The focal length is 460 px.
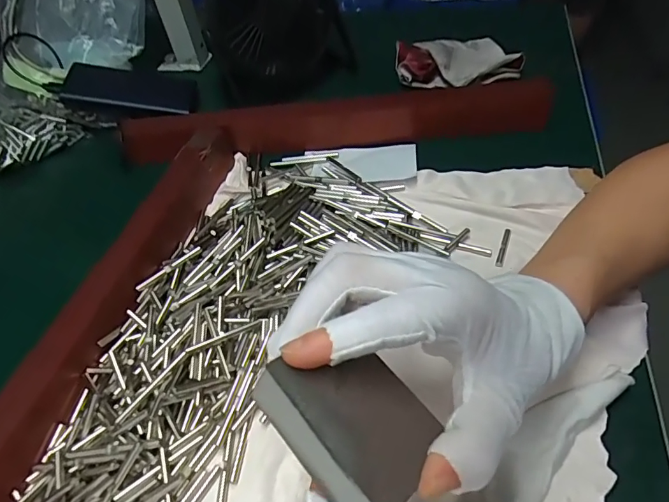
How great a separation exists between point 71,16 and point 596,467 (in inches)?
25.12

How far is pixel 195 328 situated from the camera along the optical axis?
30.5cm

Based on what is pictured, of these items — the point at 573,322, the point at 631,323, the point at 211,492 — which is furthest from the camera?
the point at 631,323

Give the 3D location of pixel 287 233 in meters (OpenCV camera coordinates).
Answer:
(-0.037, -0.014, 0.355)

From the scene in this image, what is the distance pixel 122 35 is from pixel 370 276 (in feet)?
1.634

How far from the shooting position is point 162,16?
52.4 cm

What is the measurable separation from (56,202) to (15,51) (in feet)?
0.510

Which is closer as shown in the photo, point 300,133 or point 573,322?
point 573,322

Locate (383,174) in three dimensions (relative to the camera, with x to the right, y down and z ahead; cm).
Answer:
(4.2, -6.6, 39.6)

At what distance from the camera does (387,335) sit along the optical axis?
0.173 m

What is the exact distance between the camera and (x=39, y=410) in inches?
11.02

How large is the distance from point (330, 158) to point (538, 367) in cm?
28.4

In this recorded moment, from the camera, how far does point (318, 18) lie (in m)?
0.498

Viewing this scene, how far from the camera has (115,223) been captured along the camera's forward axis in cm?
53.6

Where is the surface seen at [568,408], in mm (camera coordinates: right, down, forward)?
(129, 87, 254)

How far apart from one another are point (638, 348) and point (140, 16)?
0.572 meters

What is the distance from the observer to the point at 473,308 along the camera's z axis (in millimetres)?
180

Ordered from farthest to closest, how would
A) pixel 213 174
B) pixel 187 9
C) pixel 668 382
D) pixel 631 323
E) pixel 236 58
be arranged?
1. pixel 668 382
2. pixel 187 9
3. pixel 236 58
4. pixel 213 174
5. pixel 631 323

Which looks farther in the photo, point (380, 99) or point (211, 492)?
point (380, 99)

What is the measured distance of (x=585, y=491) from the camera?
23.5cm

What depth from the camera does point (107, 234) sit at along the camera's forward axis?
53.7 cm

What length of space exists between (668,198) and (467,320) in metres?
0.192

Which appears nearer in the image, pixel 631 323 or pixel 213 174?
pixel 631 323
